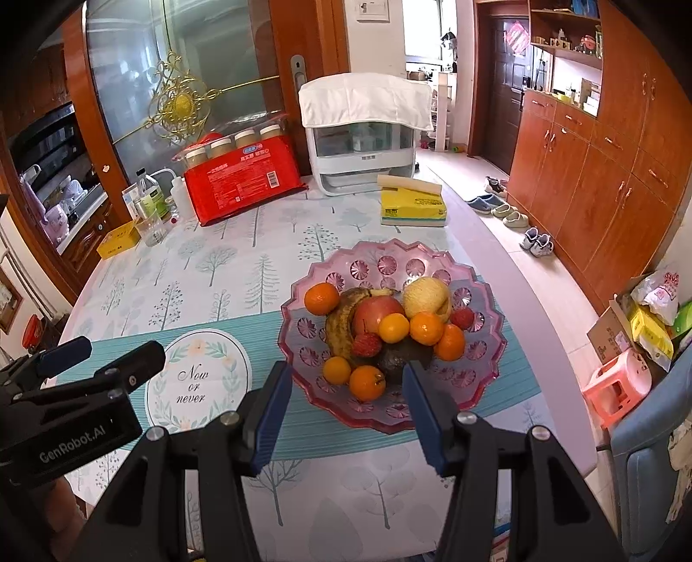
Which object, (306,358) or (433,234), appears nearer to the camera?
(306,358)

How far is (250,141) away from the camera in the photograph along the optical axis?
551 millimetres

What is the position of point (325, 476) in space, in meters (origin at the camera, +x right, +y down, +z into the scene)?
(-0.024, 0.204, 0.252)

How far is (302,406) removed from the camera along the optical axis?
311 millimetres

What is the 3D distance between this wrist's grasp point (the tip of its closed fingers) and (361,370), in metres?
0.153

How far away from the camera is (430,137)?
108.43 inches

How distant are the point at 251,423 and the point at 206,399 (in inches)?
12.35

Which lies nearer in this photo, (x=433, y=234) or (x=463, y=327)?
(x=463, y=327)

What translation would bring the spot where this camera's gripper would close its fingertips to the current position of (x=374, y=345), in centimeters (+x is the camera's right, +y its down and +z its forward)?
(2.9, 1.6, 15.8)

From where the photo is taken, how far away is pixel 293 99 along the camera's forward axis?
1.870ft

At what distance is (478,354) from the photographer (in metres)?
0.284

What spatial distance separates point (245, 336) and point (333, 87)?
1.718 feet

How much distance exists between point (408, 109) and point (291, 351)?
0.535 m

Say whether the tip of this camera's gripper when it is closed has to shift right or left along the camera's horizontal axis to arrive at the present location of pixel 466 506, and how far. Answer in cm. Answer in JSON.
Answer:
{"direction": "right", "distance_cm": 2.7}

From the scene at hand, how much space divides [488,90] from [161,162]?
3.268m

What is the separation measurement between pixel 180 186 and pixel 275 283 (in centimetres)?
46.6

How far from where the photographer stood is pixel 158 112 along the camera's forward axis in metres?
0.492

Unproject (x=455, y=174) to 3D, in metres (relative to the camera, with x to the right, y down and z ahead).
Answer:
(1.092, -1.237, 2.298)

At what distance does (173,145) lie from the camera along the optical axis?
23.55 inches

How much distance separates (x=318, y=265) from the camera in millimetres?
370

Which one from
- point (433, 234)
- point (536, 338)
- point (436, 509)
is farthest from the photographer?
point (433, 234)

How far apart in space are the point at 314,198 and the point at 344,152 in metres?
0.144

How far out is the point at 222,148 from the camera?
1.736 feet

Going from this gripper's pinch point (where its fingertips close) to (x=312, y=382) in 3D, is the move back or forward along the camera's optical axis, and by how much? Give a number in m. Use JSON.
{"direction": "forward", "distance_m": 0.139}

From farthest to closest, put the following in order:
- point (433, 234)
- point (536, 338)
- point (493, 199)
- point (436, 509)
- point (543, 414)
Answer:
1. point (493, 199)
2. point (433, 234)
3. point (536, 338)
4. point (543, 414)
5. point (436, 509)

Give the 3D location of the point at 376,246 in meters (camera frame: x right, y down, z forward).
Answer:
(0.046, -0.077, 0.393)

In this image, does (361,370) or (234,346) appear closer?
(361,370)
